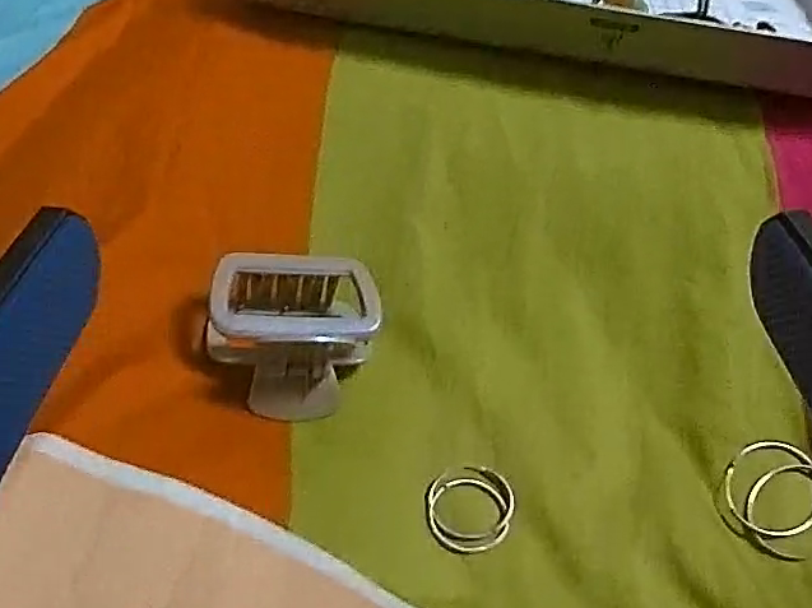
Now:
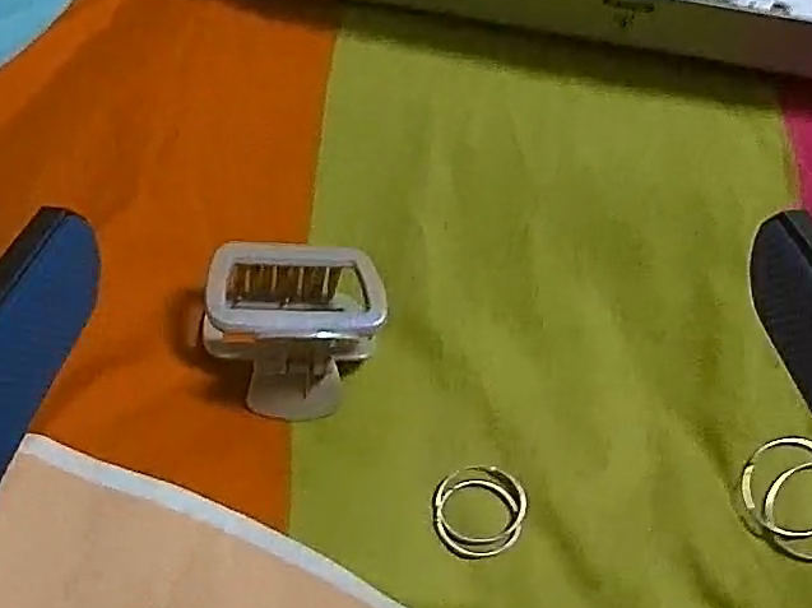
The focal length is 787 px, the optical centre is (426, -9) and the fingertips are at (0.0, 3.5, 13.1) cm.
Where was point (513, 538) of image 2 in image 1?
[502, 535]
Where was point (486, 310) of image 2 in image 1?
[484, 309]
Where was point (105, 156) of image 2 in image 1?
[111, 170]
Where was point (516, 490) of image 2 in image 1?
[506, 488]
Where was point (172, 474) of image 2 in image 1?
[178, 471]
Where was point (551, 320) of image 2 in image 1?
[544, 324]
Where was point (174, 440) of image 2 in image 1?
[178, 439]
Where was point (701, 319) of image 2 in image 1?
[682, 327]
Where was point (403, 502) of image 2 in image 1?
[399, 500]
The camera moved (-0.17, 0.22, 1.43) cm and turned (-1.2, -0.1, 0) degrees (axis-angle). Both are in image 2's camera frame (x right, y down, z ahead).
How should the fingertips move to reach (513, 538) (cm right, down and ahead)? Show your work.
In image 1: (502, 535)
Lens distortion: noticeable, but triangulation still works here
Without the rotation = (502, 535) rotated by (1.2, 0.1, 0) degrees = (502, 511)
Shift in y = 511 - 538 = -27 px
Pixels from centre = 511 - (-9) = 520 px
Depth = (focal length · move down - pixels from centre · move ahead) / shift = (787 · 0.22 - 520 · 1.43) / (-27) = (173.14 - 743.6) / (-27) = -570.46 / (-27) = 21.1 cm
Right of the camera ≈ 2.8 cm
Down from the camera ≈ 17.9 cm
Offset = (right, down, depth) - fingertips = (2.8, 17.9, 21.1) - (0.0, 3.5, 13.1) = (2.8, 14.4, 8.0) cm
Between the fingers? no
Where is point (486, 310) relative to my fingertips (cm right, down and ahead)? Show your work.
In image 1: (484, 309)
Lens distortion: too large to triangulate
Depth by eye ≈ 28.9 cm
Right of the camera ≈ 2.3 cm
Down from the camera ≈ 12.5 cm
Offset = (right, down, depth) - fingertips = (2.3, 12.5, 28.9) - (0.0, 3.5, 13.1) = (2.3, 9.0, 15.8) cm
Between the fingers? no
